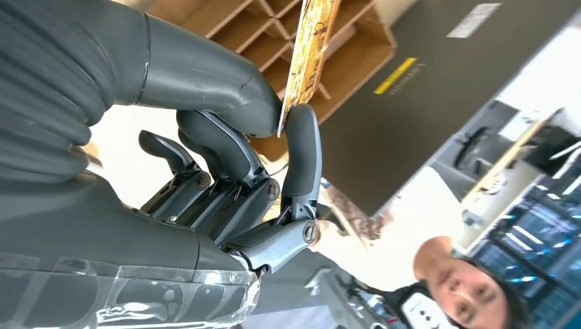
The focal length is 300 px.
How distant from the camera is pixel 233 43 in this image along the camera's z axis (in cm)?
28.0

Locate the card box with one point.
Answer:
(356, 49)

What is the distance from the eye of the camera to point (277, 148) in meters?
0.336
